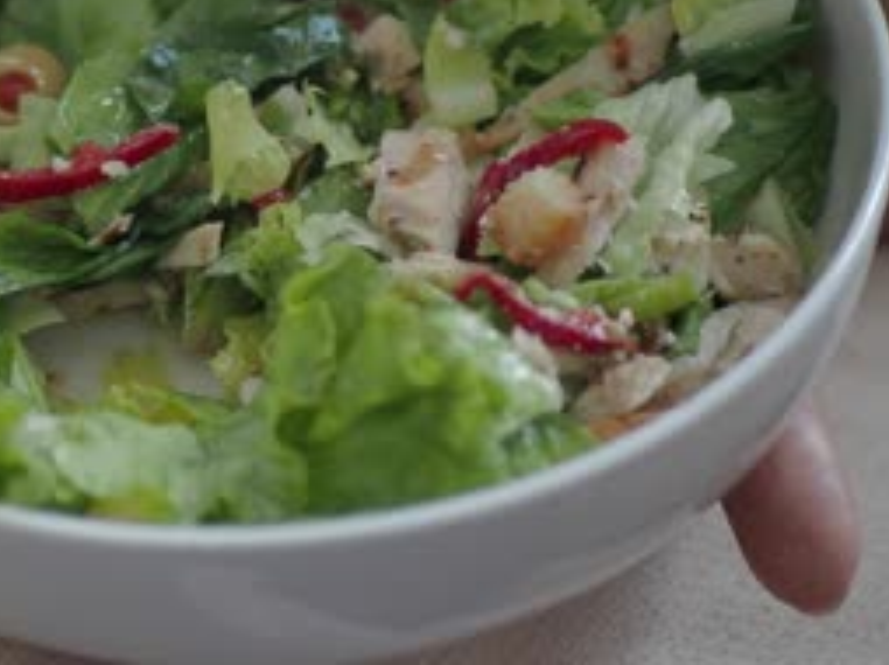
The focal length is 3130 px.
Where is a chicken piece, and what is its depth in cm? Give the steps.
Position in the image: (596, 71)
Edge pixels: (481, 141), (673, 26)
Apparent size = sqrt((673 - 481)^2 + (141 - 26)^2) = 224 px
Actual size: about 4.2 cm
Distance = focal length * actual size / apparent size = 3130 * 4.2 / 224 = 58.7 cm
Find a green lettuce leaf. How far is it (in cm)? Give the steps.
Position in the image: (393, 390)
Edge pixels: (274, 330), (516, 449)
Apparent size = sqrt((516 - 274)^2 + (449 - 330)^2) = 270 px
Actual size: about 4.2 cm
Distance = focal length * actual size / apparent size = 3130 * 4.2 / 270 = 48.7 cm
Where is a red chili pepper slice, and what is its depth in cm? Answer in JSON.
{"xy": [47, 176], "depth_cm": 56.2}
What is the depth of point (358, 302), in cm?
50.0
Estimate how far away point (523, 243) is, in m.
0.53
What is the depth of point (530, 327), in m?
0.51
